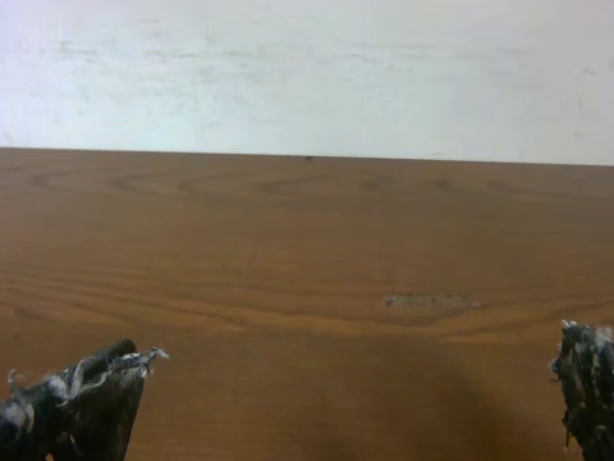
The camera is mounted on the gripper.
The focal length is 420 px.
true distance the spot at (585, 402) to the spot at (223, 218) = 0.42 metres
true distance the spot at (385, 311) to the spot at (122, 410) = 0.27 metres
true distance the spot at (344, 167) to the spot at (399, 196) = 0.11 metres
